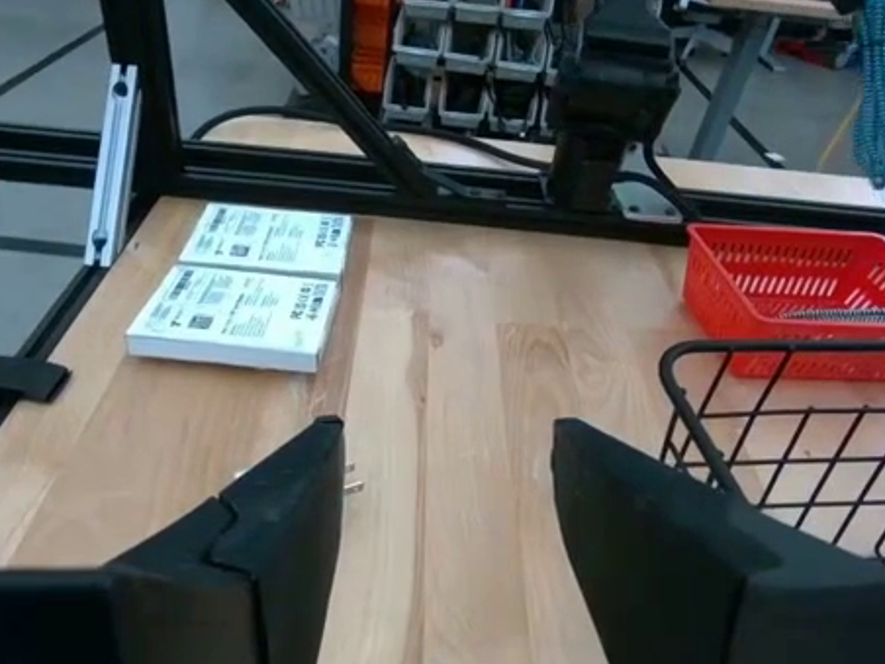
Q: How much length does the white block near column 232, row 318 have?
A: roughly 0.115 m
Q: Range to the white block near column 232, row 318?
A: roughly 0.392 m
